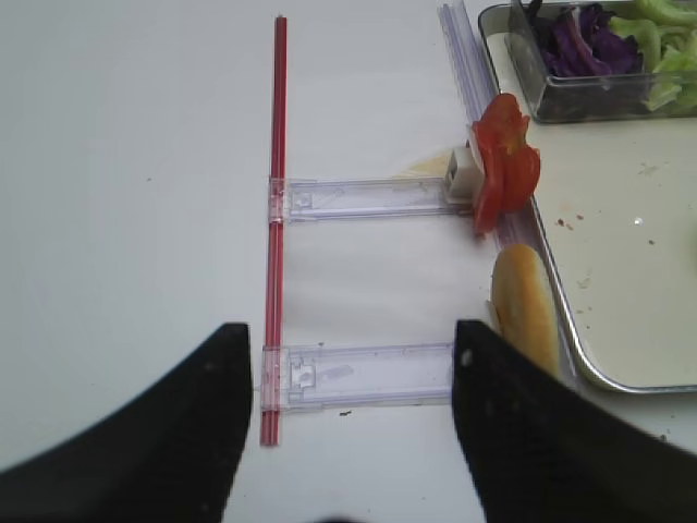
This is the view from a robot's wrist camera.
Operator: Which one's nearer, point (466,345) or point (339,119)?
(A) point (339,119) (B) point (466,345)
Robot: B
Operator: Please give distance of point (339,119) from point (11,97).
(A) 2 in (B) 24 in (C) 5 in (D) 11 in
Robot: D
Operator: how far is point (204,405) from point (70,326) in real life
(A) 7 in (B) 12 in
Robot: B
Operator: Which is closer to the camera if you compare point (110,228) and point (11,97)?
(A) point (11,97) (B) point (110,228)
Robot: B
